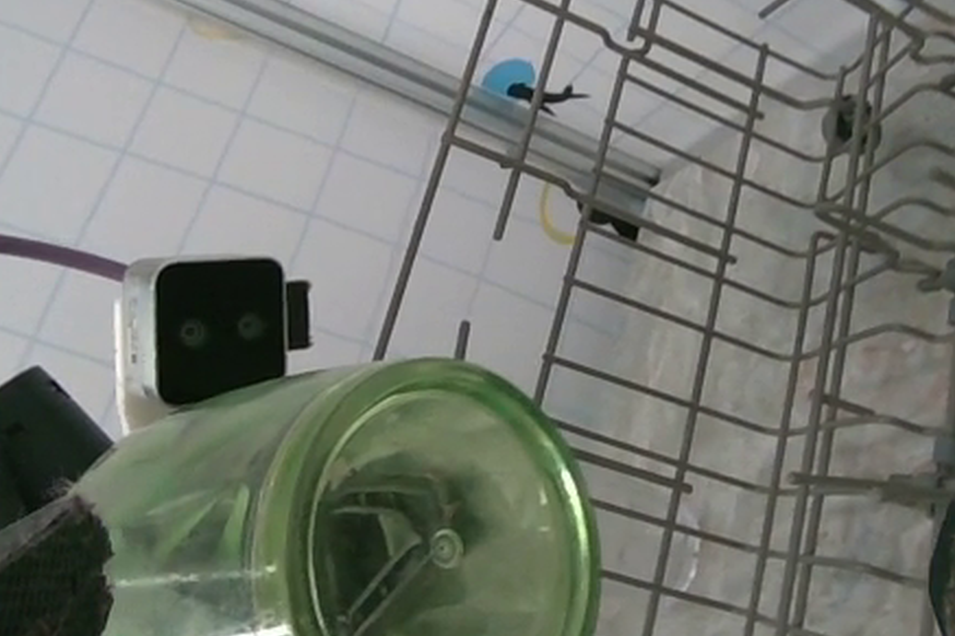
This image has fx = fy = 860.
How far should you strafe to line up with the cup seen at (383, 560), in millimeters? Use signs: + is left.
21
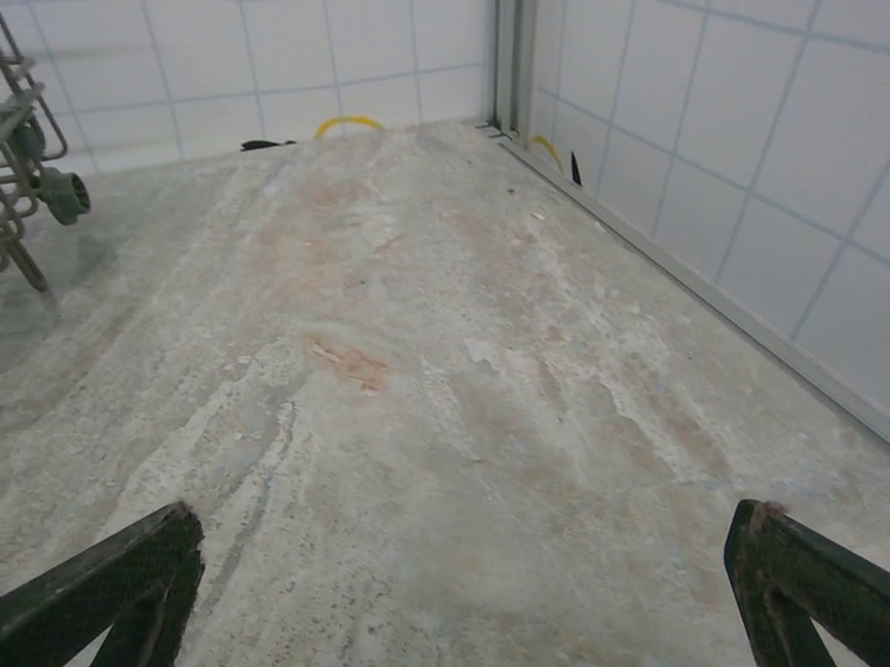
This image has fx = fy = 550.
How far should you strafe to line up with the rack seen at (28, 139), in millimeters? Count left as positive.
235
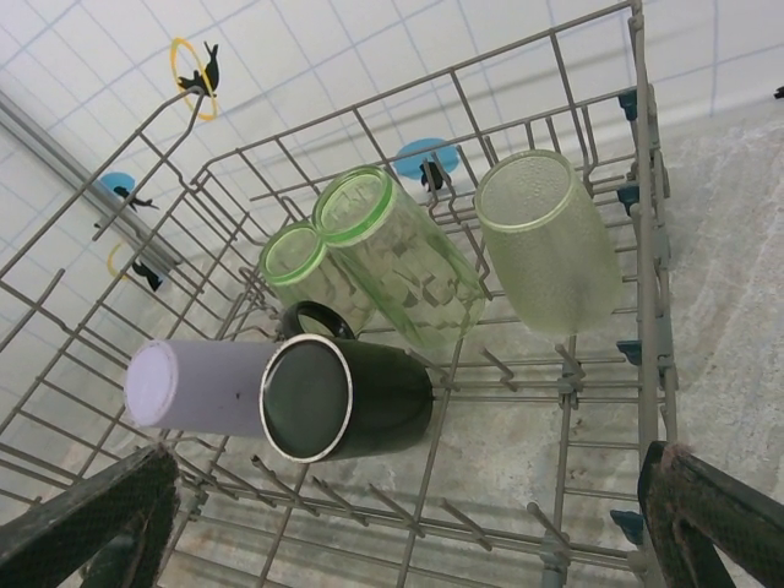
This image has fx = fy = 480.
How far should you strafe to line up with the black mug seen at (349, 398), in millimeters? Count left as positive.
31
